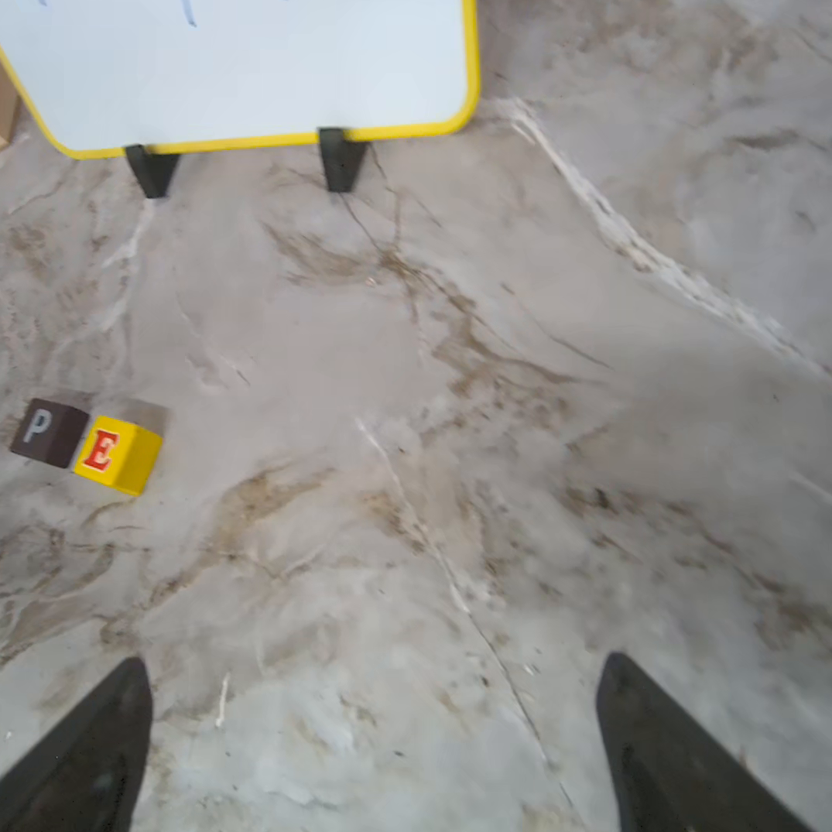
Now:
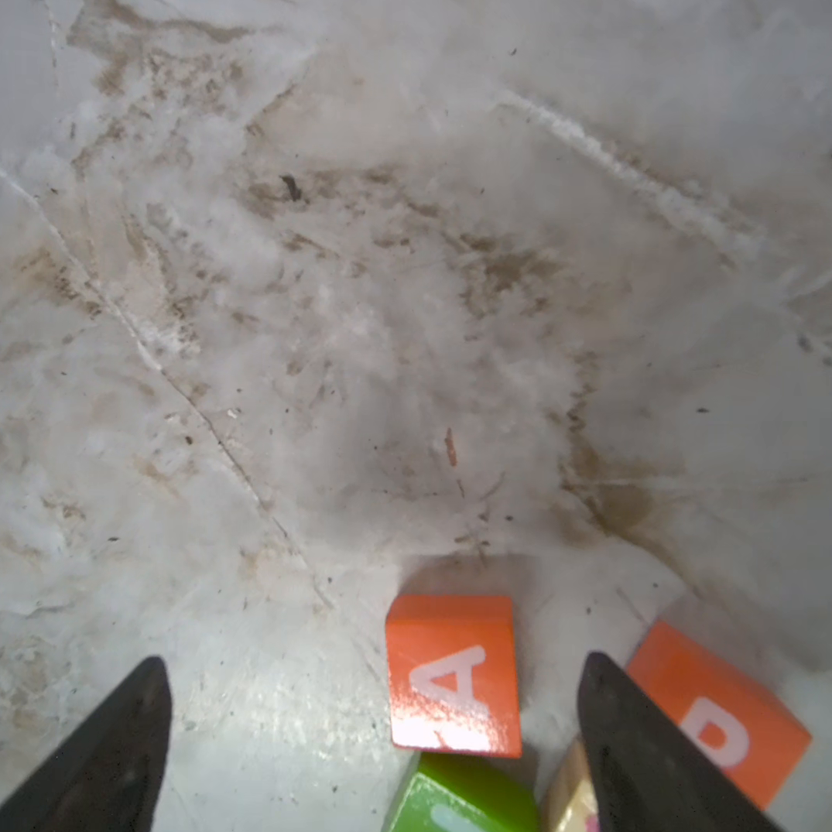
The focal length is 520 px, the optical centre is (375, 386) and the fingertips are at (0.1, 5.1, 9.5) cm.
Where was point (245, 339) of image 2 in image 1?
[549, 607]
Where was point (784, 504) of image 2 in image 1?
out of view
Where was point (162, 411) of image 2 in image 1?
[465, 649]
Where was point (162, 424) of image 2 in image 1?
[463, 660]
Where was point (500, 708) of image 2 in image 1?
out of view
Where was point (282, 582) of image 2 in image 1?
out of view
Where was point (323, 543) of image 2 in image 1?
[607, 824]
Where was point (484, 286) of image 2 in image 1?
[777, 623]
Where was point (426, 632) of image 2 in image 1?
out of view
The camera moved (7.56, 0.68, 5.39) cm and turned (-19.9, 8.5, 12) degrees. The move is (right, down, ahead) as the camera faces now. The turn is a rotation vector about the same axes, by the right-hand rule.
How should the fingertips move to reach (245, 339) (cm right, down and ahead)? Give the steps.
Match in image 1: (549, 607)
Lens distortion: small
Corrected for the turn = (549, 607) rotated by (19.9, -8.5, -12) degrees = (477, 383)
Shift in x = 477 - 245 = 232 px
Pixels from centre = 477 - 375 = 102 px
Depth = (focal length · move right - pixels from centre · move ahead) / shift = (520 · 7.56 - 102 · 5.39) / 232 = (3931.2 - 549.78) / 232 = 3381.42 / 232 = 14.6 cm
Right of the camera = (x - centre x) · depth / focal length = (245 - 375) · 14.6 / 520 = -3.6 cm
Down from the camera = (y - centre y) · depth / focal length = (339 - 386) · 14.6 / 520 = -1.3 cm
From the fingertips = (right, down, depth) - fingertips = (-3.6, -1.3, 14.6) - (0.1, 5.1, 9.5) = (-3.7, -6.4, 5.1) cm
Would closing now pinch that exact spot? no
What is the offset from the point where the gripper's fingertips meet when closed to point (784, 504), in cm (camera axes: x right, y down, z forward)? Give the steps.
Match in image 1: out of view, so can't triangulate
Depth by eye ≈ 11.8 cm
Right of the camera ≈ 9.3 cm
Down from the camera ≈ 2.5 cm
From the fingertips = (right, down, depth) - fingertips = (9.3, 2.5, 11.8) - (0.1, 5.1, 9.5) = (9.2, -2.6, 2.3) cm
Would closing now pinch that exact spot? no
